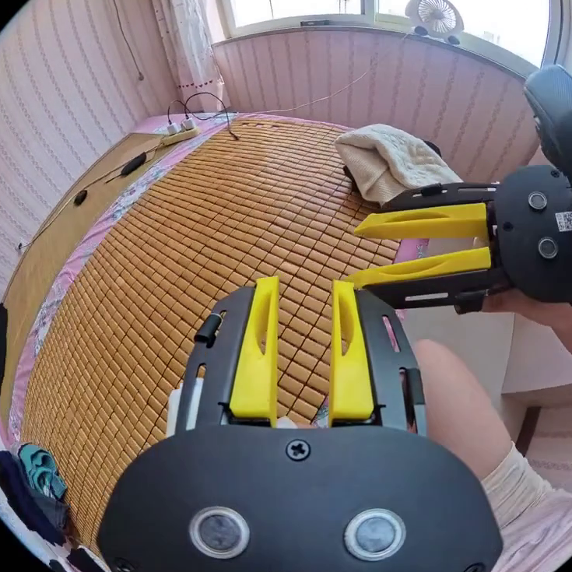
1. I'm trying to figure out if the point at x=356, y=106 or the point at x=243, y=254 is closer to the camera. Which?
point at x=243, y=254
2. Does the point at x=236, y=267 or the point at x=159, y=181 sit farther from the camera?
point at x=159, y=181
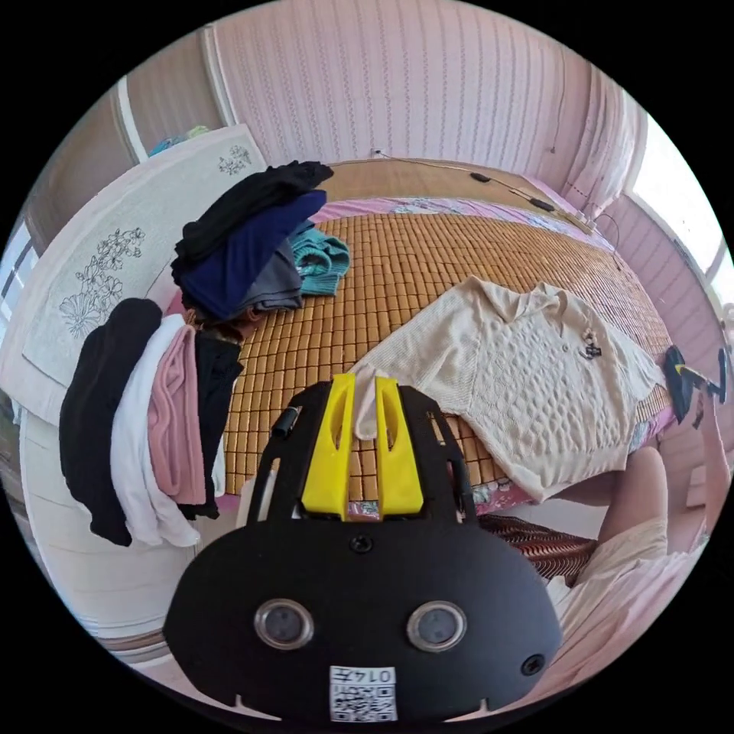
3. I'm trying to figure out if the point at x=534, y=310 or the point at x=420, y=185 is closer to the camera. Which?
point at x=534, y=310
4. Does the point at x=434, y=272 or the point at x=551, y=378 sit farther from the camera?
point at x=434, y=272
